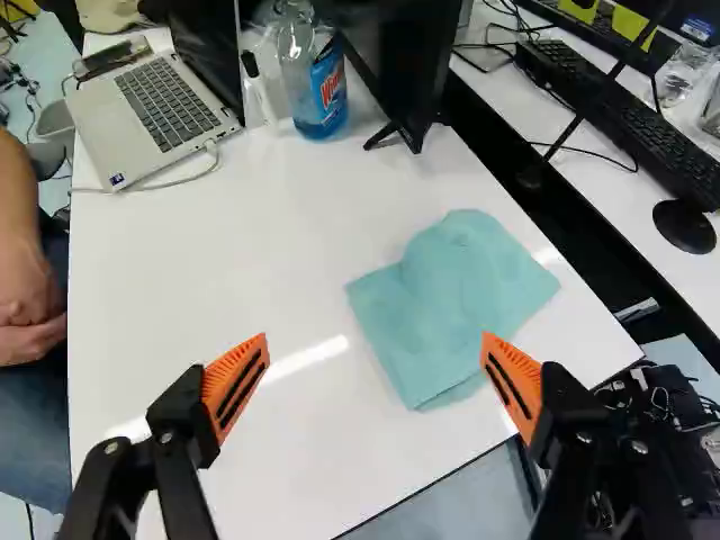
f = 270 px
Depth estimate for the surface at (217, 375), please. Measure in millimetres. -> 133
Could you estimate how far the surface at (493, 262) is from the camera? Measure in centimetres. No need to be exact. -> 32
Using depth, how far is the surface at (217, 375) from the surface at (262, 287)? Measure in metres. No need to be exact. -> 0.21
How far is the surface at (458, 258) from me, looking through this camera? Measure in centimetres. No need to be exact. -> 32
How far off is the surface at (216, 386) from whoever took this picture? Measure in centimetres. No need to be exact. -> 13
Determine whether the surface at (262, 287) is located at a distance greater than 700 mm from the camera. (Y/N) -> N
